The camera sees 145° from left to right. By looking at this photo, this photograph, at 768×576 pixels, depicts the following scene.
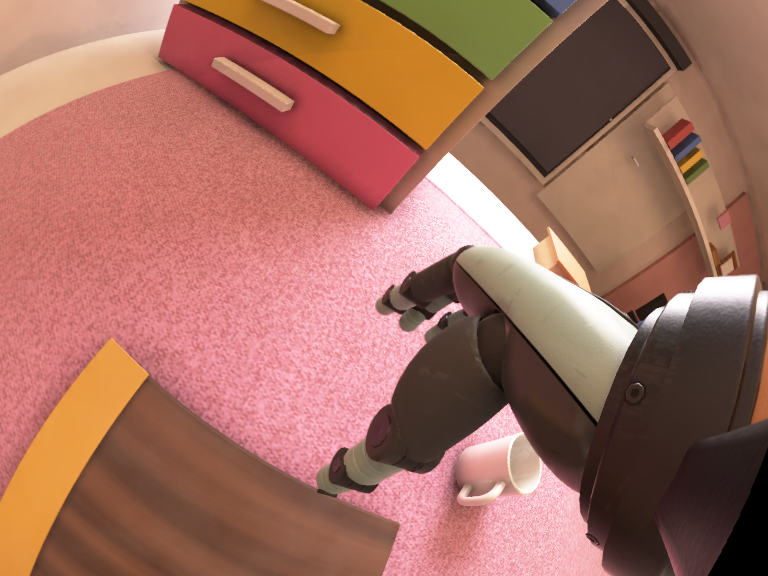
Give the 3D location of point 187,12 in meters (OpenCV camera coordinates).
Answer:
(-0.375, -0.526, 0.315)

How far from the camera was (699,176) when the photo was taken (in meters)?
1.295

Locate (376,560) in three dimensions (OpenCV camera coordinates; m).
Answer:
(-0.007, 0.243, 0.193)

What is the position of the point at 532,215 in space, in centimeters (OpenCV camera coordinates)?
(128.8, -62.9, 236.3)

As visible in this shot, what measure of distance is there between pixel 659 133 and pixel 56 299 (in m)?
2.532

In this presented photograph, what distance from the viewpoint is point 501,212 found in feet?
3.271

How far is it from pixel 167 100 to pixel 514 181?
2435 millimetres

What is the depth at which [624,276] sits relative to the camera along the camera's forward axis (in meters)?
2.353

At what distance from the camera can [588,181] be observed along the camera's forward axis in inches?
75.75

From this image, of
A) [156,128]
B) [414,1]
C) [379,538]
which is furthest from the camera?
[156,128]

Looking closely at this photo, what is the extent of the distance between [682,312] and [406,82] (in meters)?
0.434

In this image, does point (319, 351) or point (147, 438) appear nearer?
point (147, 438)

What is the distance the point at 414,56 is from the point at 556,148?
2.112 m

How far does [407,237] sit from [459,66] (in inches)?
11.98

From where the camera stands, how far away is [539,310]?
0.209ft

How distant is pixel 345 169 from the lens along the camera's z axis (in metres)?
0.473

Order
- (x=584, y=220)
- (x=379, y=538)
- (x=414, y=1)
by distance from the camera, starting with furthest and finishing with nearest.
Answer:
(x=584, y=220)
(x=414, y=1)
(x=379, y=538)

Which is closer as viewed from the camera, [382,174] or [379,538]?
[379,538]

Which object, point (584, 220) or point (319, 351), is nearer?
point (319, 351)

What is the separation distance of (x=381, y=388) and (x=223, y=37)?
0.626m

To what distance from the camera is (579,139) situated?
68.57 inches

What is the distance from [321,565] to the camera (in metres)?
0.169

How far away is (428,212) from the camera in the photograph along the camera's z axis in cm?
63.7
